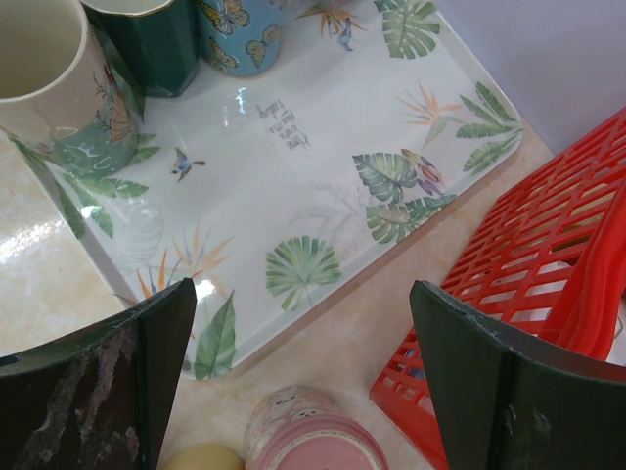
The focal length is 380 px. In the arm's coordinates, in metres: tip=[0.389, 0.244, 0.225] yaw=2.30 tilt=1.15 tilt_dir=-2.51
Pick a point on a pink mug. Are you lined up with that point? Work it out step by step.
Pink mug: at (308, 436)
Going straight down, the gripper lands at: (260, 320)
Gap right in the picture ≈ 0.022 m
Gap up in the picture ≈ -0.072 m
Picture right, in the arm's axes = (cos(yaw), sin(yaw)) = (cos(2.30), sin(2.30)) = (-0.666, 0.746)
Picture up, in the arm's axes = (-sin(yaw), cos(yaw)) = (-0.746, -0.666)
Move = gap right × picture right + gap up × picture up = 0.022 × (-0.666, 0.746) + (-0.072) × (-0.746, -0.666) = (0.039, 0.064) m
Goal = tip + move = (0.389, 0.244) + (0.039, 0.064) = (0.428, 0.308) m
Distance to move = √(0.039² + 0.064²) = 0.075 m
Lined up (within 0.02 m)? 0.075 ≥ 0.02, so no
